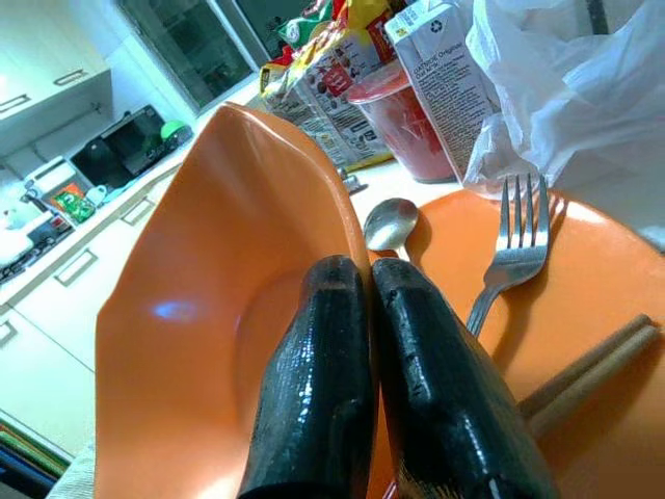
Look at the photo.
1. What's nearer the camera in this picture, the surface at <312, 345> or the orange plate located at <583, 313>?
surface at <312, 345>
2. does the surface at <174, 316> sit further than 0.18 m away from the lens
yep
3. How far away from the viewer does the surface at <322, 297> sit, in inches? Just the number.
2.8
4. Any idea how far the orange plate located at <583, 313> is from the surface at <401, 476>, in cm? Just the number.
12.3
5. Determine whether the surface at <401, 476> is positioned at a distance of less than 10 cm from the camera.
yep
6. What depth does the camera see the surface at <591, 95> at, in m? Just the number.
0.173
